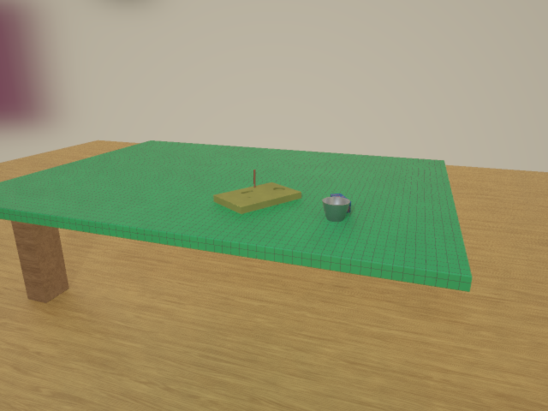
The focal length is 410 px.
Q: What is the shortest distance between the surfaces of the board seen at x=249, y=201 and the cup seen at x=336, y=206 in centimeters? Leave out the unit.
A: 12.8
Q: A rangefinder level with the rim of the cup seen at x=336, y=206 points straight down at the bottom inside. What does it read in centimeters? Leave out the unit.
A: 3.6
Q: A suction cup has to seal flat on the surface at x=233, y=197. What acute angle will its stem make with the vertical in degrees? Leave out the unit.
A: 0
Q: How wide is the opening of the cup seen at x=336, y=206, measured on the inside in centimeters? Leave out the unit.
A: 5.3
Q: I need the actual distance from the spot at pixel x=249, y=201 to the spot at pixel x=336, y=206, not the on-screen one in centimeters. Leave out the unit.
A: 21.2
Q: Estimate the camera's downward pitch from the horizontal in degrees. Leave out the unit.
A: 19
